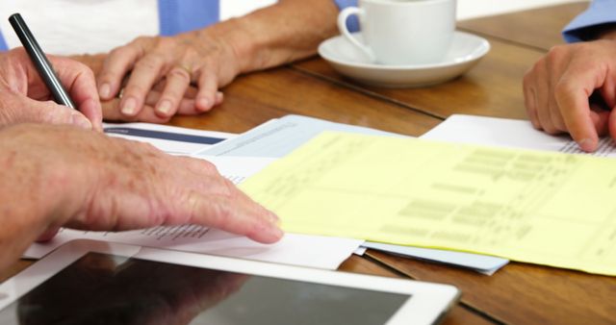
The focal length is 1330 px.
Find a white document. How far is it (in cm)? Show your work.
Pixel: (215, 238)
Endpoints: (33, 244), (362, 241)
Size in pixels = √((362 - 33)² + (244 - 241)²) = 329 px
Actual size ≈ 21.4 cm
Distance = focal length × actual size / size in pixels = 1330 × 21.4 / 329 = 86.5 cm
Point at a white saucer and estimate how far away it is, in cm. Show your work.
Pixel: (403, 73)
Endpoints: (330, 63), (488, 50)
Size in pixels = √((488 - 330)² + (63 - 50)²) = 159 px
Actual size ≈ 13.7 cm
Distance = focal length × actual size / size in pixels = 1330 × 13.7 / 159 = 114.6 cm
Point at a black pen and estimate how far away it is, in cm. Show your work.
Pixel: (40, 61)
Endpoints: (12, 14), (71, 108)
Size in pixels = √((71 - 12)² + (108 - 14)²) = 111 px
Actual size ≈ 8.4 cm
Distance = focal length × actual size / size in pixels = 1330 × 8.4 / 111 = 100.6 cm
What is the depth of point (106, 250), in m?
0.84
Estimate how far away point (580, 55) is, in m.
1.04
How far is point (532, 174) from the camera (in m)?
0.93
